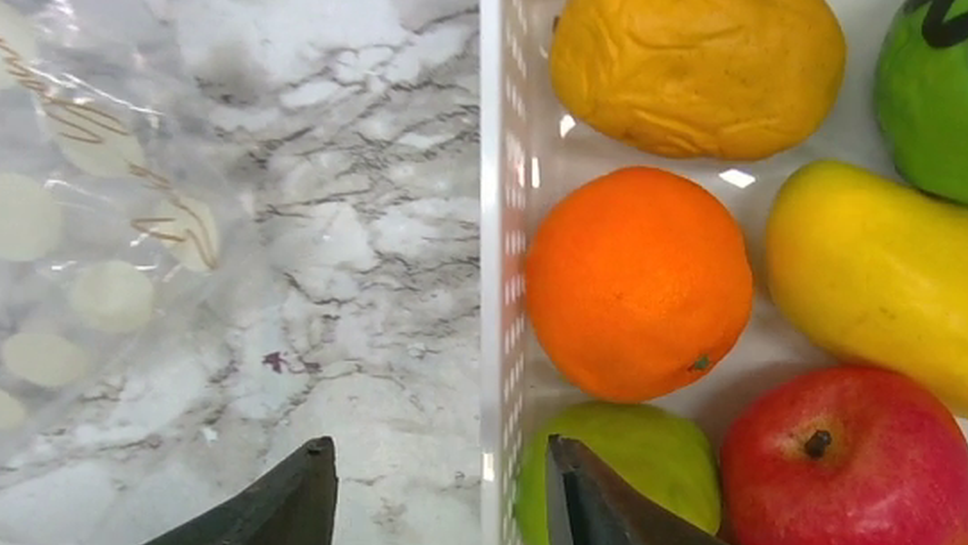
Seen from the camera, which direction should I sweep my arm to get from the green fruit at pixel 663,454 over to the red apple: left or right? right
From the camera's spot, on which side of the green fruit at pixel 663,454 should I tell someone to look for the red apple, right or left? right
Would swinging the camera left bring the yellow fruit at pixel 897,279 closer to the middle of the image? no
